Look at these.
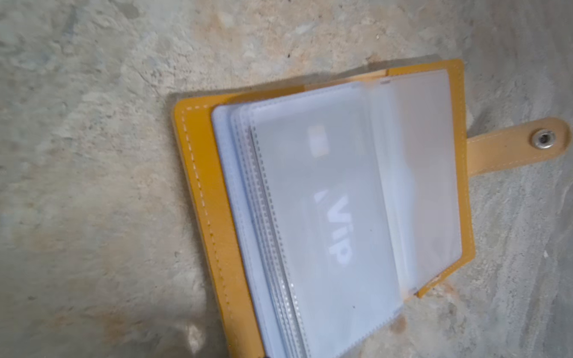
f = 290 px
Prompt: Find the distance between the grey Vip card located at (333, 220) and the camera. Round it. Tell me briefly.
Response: That's 12 cm.

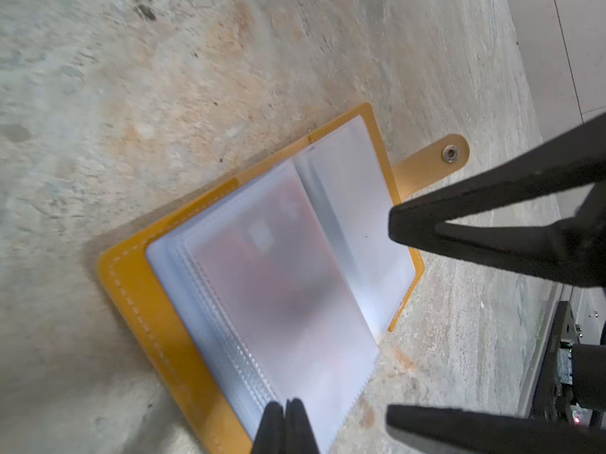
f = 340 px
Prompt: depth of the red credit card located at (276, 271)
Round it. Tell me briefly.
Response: Maybe 12 cm.

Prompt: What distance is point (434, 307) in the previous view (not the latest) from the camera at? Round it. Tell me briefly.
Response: Around 18 cm.

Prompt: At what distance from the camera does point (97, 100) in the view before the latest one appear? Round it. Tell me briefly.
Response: Depth: 8 cm.

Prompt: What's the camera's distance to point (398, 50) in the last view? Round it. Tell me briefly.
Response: Maybe 25 cm.

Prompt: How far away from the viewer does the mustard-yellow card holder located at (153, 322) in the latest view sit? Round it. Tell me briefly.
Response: Maybe 10 cm.

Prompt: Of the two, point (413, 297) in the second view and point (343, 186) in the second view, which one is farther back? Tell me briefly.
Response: The farther one is point (413, 297) in the second view.

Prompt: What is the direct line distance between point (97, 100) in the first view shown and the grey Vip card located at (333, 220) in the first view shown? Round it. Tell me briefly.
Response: I'd say 9 cm.

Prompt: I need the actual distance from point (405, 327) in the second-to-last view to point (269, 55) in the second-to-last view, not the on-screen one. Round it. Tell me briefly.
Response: Close to 14 cm.

